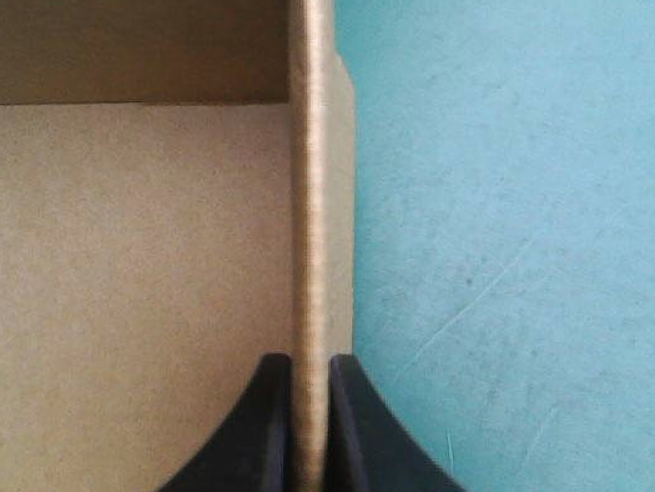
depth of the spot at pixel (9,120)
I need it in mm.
226
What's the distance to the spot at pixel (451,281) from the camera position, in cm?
21.8
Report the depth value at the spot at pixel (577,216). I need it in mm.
219
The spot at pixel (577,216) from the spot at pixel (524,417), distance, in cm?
7.1
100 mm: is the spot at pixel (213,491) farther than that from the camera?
No.
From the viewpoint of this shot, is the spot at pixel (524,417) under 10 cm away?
No.
